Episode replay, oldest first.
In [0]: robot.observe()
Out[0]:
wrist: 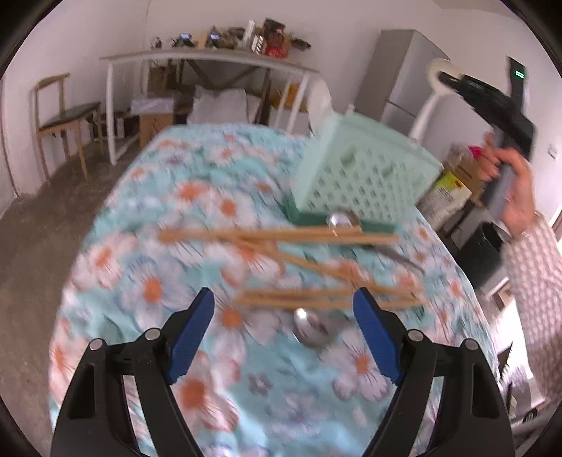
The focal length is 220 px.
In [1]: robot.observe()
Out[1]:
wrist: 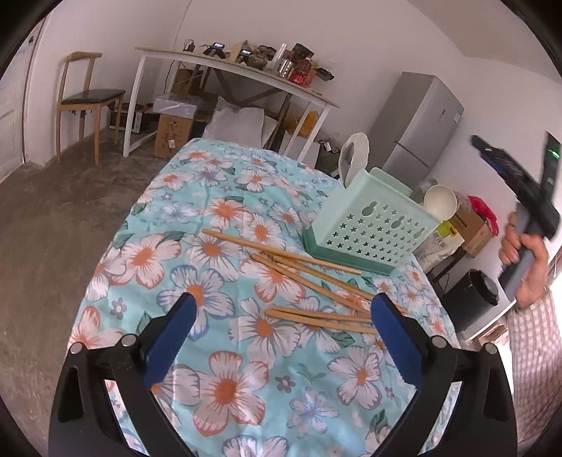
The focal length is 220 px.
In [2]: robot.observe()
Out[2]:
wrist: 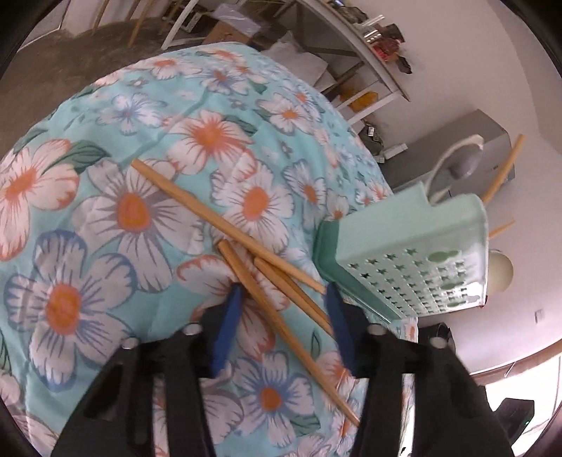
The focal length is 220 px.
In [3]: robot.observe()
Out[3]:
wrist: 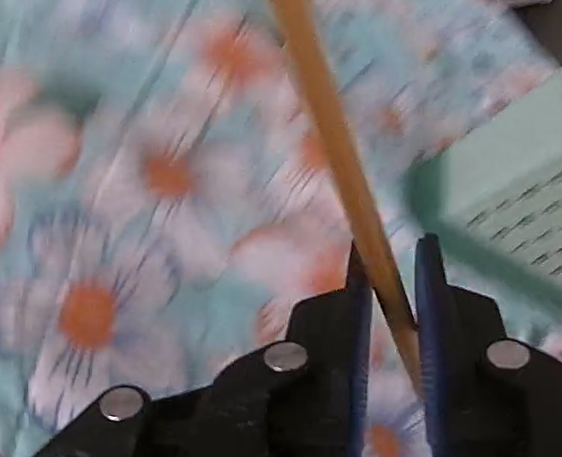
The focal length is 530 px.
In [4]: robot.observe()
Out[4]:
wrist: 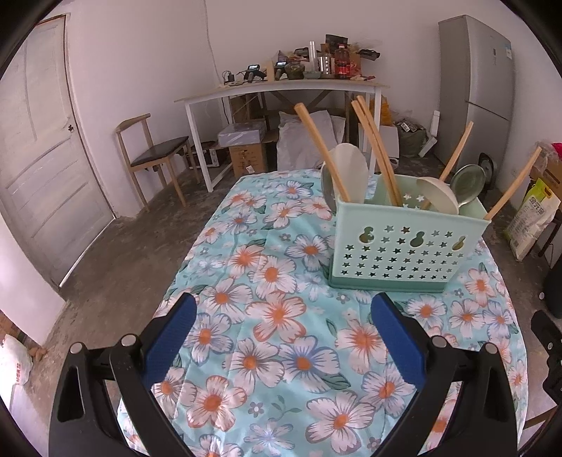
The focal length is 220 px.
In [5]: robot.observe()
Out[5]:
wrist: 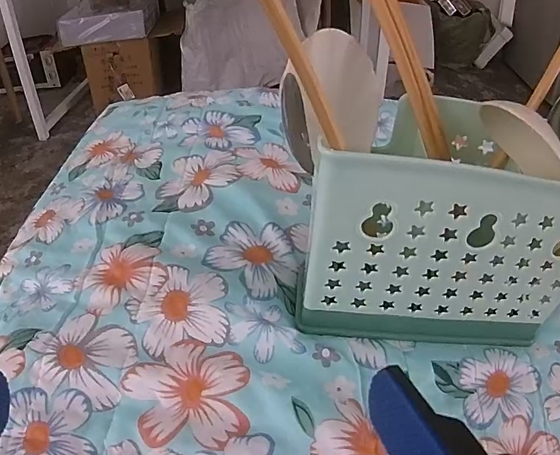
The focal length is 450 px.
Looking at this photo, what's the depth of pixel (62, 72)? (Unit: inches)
63.4
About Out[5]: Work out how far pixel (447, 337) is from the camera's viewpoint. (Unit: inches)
10.5
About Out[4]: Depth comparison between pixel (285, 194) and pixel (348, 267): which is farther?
pixel (285, 194)
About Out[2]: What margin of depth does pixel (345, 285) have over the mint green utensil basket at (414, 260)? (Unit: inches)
1.8
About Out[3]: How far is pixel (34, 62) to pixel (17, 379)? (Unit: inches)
4.1
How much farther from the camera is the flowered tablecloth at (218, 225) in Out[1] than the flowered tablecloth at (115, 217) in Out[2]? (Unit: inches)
6.5
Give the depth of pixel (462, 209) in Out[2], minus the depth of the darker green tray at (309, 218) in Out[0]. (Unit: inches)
-6.1
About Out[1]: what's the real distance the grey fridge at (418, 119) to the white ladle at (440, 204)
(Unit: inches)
73.6
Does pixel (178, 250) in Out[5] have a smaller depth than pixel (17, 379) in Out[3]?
no
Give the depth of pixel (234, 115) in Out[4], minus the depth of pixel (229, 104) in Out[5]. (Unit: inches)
45.5
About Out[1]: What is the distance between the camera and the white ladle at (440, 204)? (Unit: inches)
10.3
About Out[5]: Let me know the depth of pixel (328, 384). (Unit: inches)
9.4
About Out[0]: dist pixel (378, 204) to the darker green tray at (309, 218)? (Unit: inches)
3.6
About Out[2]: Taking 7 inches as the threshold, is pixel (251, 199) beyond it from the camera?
no
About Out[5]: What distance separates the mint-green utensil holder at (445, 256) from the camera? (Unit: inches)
8.8
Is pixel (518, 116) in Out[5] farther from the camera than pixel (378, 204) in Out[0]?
no
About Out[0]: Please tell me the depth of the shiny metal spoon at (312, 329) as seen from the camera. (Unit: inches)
6.3
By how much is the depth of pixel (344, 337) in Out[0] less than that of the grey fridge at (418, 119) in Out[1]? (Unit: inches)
51.3
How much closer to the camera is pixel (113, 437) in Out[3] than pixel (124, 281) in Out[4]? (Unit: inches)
32.5
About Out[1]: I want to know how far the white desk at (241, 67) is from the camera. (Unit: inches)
31.1
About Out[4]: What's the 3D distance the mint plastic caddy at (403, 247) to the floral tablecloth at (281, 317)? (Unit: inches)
6.1
